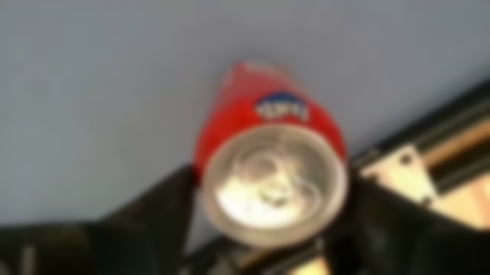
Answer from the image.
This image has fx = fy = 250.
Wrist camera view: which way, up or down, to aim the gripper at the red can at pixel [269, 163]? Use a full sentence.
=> In the camera picture, the jaws need to travel toward the red can at pixel [269, 163] by going up.
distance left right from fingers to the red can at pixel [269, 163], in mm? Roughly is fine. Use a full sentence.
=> The left/right gap between the gripper fingers and the red can at pixel [269, 163] measures 3mm to the left.
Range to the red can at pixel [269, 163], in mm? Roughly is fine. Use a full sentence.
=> The z-distance from the camera to the red can at pixel [269, 163] is 79mm.
